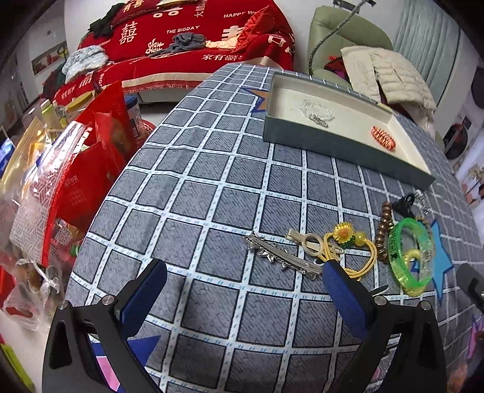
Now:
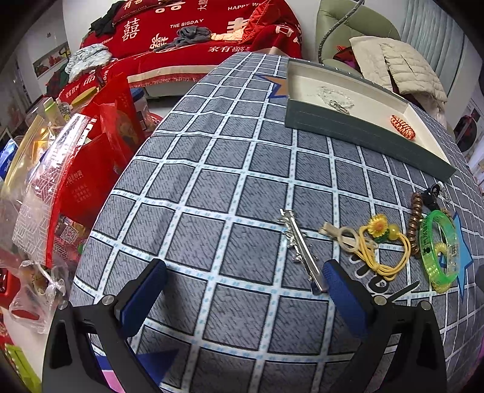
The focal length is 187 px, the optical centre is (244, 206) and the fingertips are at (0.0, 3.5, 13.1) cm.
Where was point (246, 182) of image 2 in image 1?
[222, 192]
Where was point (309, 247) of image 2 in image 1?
[277, 251]
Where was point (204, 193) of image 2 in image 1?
[186, 201]
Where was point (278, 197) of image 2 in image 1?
[250, 206]
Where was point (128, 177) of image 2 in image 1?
[121, 186]
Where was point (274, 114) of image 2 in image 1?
[255, 129]
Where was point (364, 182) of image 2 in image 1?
[335, 192]
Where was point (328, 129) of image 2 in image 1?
[304, 142]
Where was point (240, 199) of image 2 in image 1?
[216, 207]
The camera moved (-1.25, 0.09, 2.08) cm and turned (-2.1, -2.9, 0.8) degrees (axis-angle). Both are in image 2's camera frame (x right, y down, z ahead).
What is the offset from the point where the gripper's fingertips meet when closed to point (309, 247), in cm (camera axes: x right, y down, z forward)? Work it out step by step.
In image 1: (277, 251)
Lens distortion: too large to triangulate
Depth by eye ≈ 12.1 cm
Right of the camera ≈ 4.5 cm
Down from the camera ≈ 2.8 cm
From the fingertips = (right, down, depth) - fingertips = (4.5, 2.8, 12.1) - (0.0, 3.5, 13.1) = (4.5, -0.7, -1.0) cm
Would the fingertips close on that exact spot? maybe
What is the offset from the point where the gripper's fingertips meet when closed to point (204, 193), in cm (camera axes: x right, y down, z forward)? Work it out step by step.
In image 1: (186, 201)
Lens distortion: small
Without the rotation = (186, 201) rotated by (2.1, 2.9, -0.8) degrees = (196, 195)
Parallax in x = 196 - 204 = -8 px, too small to triangulate
Depth by eye ≈ 14.3 cm
Right of the camera = (x - centre x) × depth / focal length = (204 - 244) × 14.3 / 187 = -3.1 cm
Down from the camera = (y - centre y) × depth / focal length = (193 - 206) × 14.3 / 187 = -1.0 cm
From the fingertips = (right, down, depth) - fingertips = (-3.1, -1.0, 14.3) - (0.0, 3.5, 13.1) = (-3.1, -4.5, 1.2) cm
Would the fingertips close on that exact spot? no
